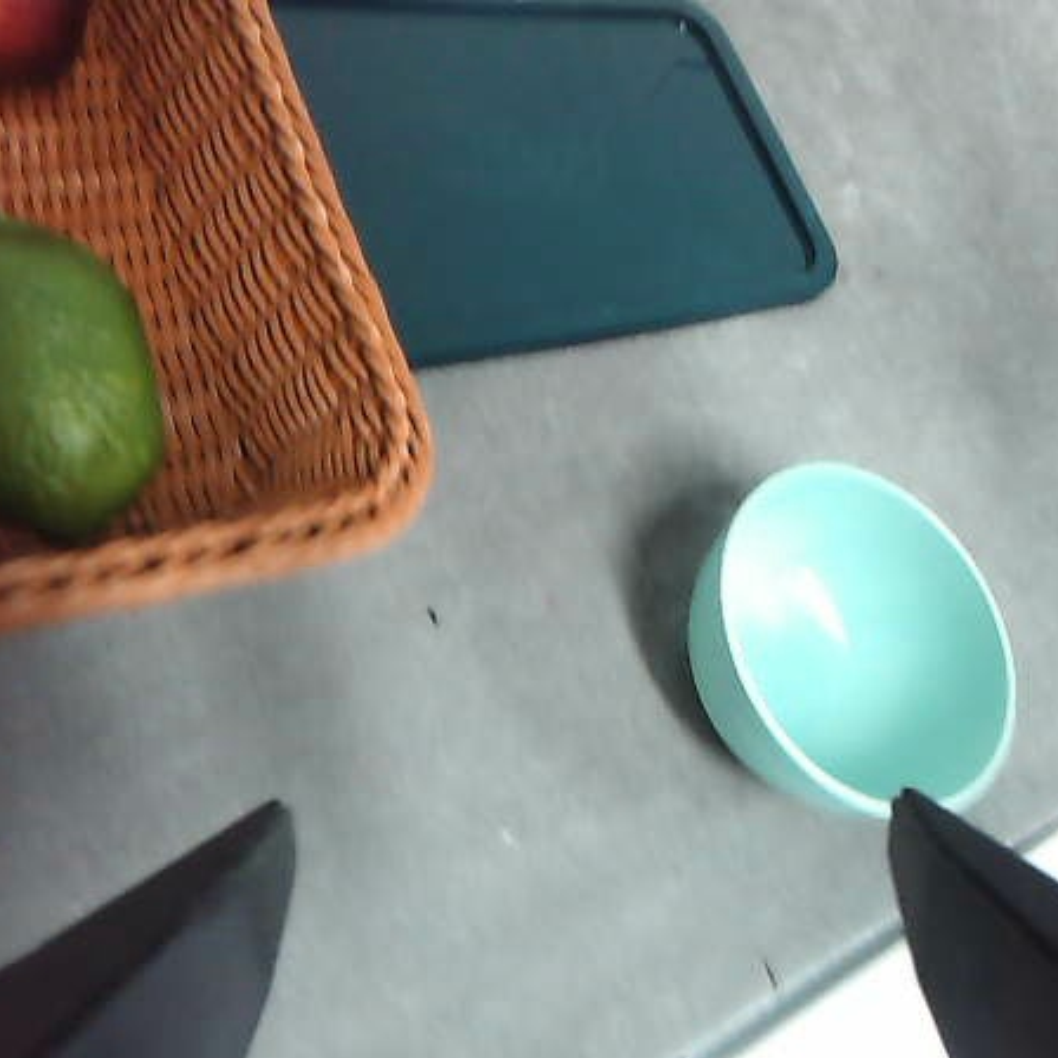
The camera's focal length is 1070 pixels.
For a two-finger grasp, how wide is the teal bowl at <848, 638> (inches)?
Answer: I'd put it at 4.7 in.
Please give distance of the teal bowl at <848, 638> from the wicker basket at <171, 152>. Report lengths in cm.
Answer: It comes to 28.7 cm.
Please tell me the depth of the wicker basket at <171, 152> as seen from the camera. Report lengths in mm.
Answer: It's 339 mm away.
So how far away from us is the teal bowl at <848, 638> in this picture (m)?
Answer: That's 0.408 m.
